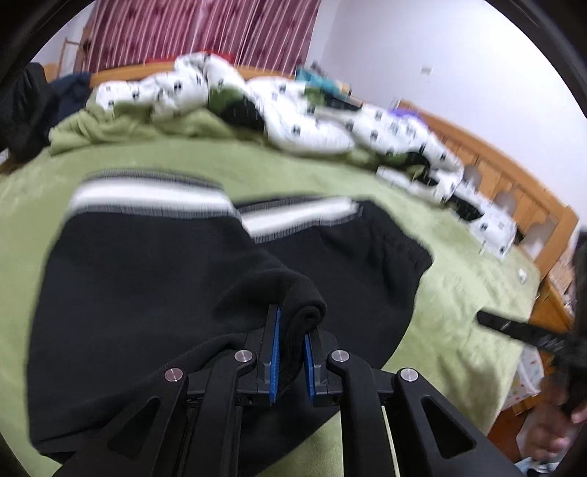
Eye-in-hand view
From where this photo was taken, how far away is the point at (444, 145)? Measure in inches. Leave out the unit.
38.4
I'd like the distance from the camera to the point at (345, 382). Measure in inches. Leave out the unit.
2.6
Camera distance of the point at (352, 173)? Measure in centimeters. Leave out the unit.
64.1
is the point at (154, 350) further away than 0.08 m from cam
Yes
